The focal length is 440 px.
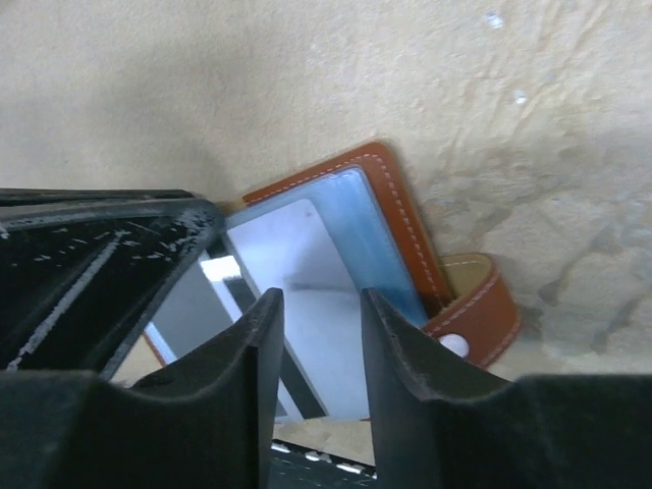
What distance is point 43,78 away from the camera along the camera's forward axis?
0.18 metres

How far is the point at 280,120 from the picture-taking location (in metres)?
0.14

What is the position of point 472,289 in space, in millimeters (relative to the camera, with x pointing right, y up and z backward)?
(42, -13, -128)

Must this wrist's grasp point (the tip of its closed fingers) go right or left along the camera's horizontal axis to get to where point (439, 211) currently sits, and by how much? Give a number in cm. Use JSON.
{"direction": "right", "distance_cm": 3.5}

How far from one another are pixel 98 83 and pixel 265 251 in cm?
9.1

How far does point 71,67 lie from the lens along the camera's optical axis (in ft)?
0.56

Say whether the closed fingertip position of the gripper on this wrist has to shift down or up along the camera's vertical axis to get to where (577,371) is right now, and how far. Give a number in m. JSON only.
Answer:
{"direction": "down", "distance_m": 0.022}

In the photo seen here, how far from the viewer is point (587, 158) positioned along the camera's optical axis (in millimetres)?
110

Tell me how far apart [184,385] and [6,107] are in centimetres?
19.5

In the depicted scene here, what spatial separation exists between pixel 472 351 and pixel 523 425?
0.314 ft

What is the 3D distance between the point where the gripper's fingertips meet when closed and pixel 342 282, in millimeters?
9

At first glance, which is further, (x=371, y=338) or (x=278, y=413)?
(x=278, y=413)

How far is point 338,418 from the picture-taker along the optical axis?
0.18 meters

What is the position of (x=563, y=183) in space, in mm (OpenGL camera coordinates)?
(62, 16, -115)

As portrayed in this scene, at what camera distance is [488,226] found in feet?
0.42

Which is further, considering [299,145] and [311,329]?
[311,329]

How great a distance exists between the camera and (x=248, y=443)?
7.6cm

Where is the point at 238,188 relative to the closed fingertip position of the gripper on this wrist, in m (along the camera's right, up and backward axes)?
(-0.031, 0.038, -0.012)

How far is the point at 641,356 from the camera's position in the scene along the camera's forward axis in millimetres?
126

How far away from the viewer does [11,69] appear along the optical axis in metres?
0.19

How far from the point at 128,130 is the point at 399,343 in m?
0.14

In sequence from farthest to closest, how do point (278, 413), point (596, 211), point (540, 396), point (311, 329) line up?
1. point (278, 413)
2. point (311, 329)
3. point (596, 211)
4. point (540, 396)

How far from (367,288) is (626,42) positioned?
0.09m

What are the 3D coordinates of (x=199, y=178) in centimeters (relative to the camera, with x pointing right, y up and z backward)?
(-4.8, 2.5, -16.8)

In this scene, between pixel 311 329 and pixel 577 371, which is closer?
pixel 577 371

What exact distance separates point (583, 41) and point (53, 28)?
177 millimetres

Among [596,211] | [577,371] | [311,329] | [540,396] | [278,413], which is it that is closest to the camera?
[540,396]
